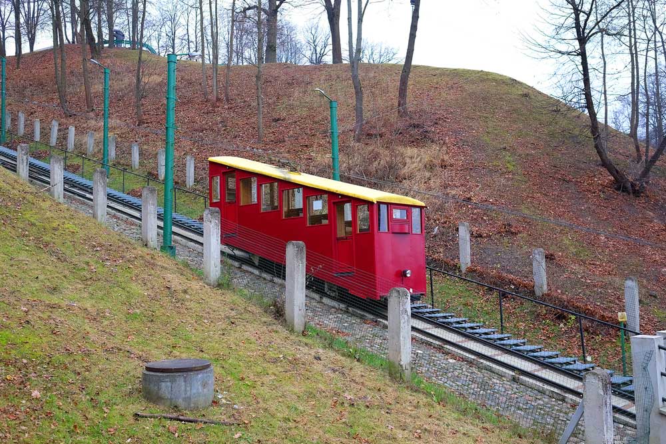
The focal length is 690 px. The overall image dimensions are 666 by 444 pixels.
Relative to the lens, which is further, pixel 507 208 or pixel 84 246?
pixel 507 208

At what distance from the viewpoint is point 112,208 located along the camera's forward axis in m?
21.2

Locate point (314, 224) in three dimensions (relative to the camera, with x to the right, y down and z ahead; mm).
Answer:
(-441, 64, 16516)

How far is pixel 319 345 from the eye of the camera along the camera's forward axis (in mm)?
11305

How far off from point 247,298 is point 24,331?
17.2ft

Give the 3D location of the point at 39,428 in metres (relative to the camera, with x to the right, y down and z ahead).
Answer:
(-2.83, 1.99, 6.62)

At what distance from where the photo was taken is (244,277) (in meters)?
16.2

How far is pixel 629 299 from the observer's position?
52.6 feet

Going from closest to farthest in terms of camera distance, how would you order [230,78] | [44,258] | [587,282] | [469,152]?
[44,258], [587,282], [469,152], [230,78]

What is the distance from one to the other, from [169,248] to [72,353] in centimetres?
745

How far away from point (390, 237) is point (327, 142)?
56.0ft

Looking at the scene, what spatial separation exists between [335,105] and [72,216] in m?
9.15

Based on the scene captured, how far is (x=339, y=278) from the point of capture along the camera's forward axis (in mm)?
15711

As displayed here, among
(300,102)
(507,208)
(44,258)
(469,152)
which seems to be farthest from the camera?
(300,102)

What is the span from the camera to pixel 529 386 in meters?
12.0

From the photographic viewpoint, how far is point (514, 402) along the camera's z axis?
11289mm

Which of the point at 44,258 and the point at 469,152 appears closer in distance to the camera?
the point at 44,258

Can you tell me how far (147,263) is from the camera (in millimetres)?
12953

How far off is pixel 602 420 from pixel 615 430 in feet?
7.12

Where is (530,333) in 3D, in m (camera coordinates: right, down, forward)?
(4.69, 2.64, 16.27)

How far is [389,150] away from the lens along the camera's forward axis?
29266 millimetres

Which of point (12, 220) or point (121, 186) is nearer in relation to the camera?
point (12, 220)

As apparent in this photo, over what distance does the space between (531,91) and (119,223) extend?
27478mm
